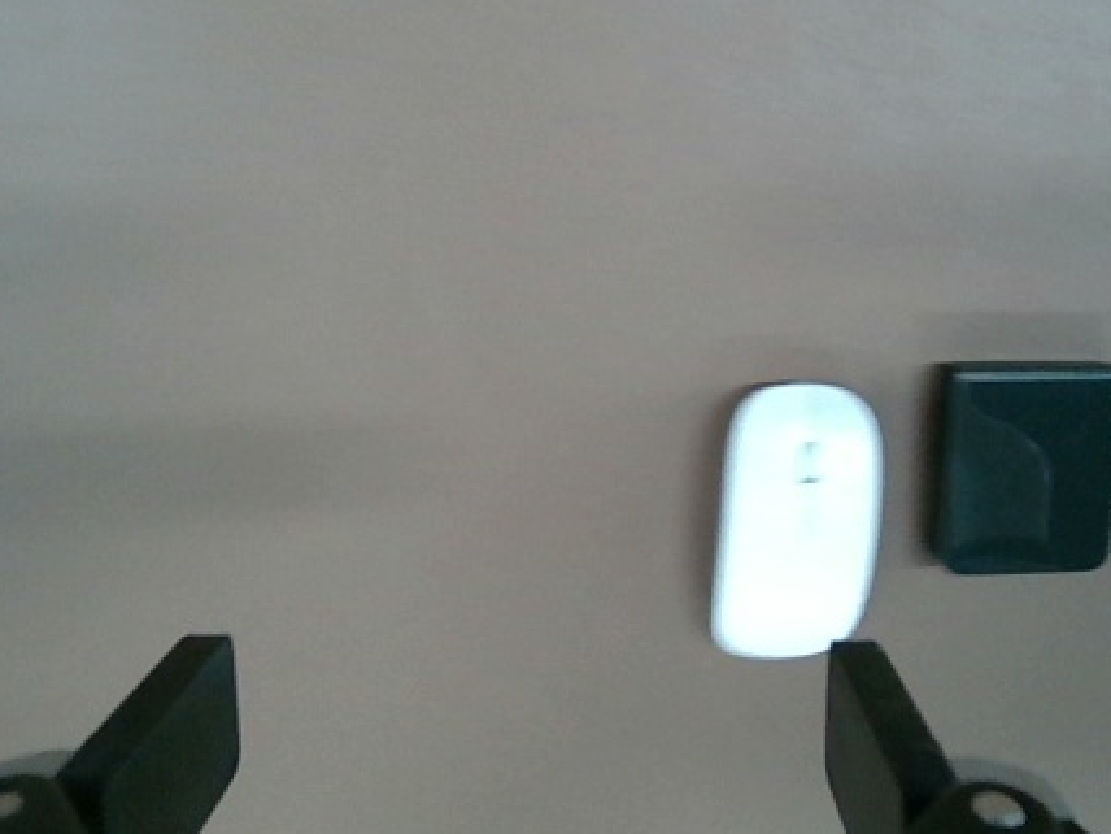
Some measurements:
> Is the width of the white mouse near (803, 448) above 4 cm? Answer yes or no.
yes
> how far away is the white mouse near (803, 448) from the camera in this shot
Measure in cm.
37.1 cm
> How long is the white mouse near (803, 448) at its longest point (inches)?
4.3 in
